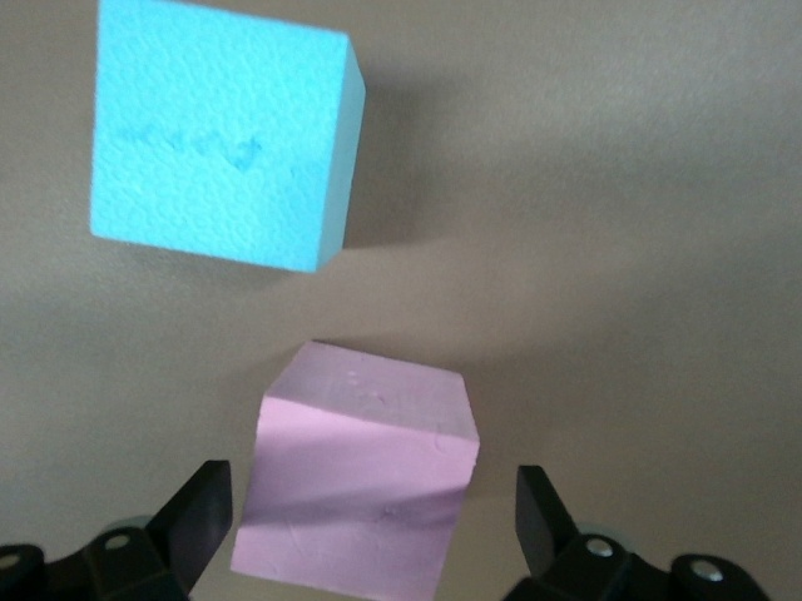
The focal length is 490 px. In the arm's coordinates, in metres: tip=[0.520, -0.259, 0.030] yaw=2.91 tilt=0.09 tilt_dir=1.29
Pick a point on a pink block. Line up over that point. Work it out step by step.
Pink block: pixel (356, 482)
Where the gripper would land: (374, 489)
Offset right in the picture ≈ -0.004 m
Offset up in the picture ≈ 0.016 m
Picture right, in the arm's axes = (cos(yaw), sin(yaw)) = (cos(2.91), sin(2.91)) = (-0.973, 0.230)
Picture up, in the arm's axes = (-sin(yaw), cos(yaw)) = (-0.230, -0.973)
Move = offset right * picture right + offset up * picture up = -0.004 * (-0.973, 0.230) + 0.016 * (-0.230, -0.973) = (0.000, -0.016) m
New position = tip + move = (0.520, -0.259) + (0.000, -0.016) = (0.520, -0.275) m
Distance to move = sqrt(0.000^2 + (-0.016)^2) = 0.016 m
Lined up to begin with (within 0.02 m)? 0.016 < 0.02, so yes
